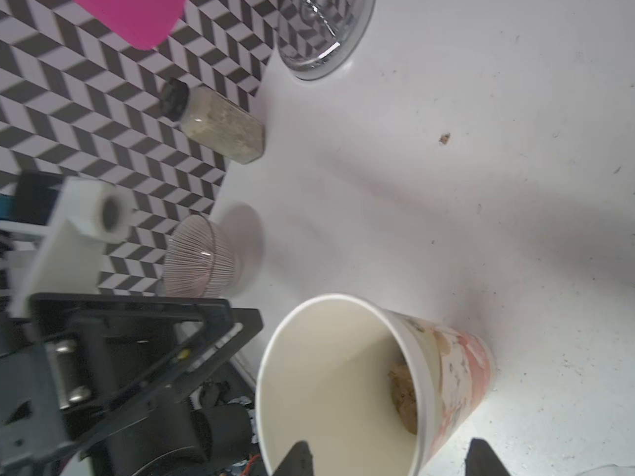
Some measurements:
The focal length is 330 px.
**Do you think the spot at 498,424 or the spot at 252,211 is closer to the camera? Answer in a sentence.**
In the comparison between the spot at 498,424 and the spot at 252,211, the closer to the camera is the spot at 498,424.

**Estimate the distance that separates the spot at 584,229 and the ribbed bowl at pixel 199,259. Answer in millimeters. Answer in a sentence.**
The vector from the spot at 584,229 to the ribbed bowl at pixel 199,259 has a length of 413 mm.

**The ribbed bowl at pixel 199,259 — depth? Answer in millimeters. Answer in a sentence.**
In camera coordinates, the ribbed bowl at pixel 199,259 has a depth of 448 mm.

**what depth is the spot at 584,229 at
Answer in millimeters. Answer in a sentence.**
Along the camera's viewing axis, the spot at 584,229 is 218 mm out.

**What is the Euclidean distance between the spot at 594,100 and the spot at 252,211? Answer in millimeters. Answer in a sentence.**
The distance from the spot at 594,100 to the spot at 252,211 is 380 mm.

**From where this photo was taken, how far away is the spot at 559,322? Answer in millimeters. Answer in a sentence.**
Relative to the camera, the spot at 559,322 sits at a depth of 216 mm.

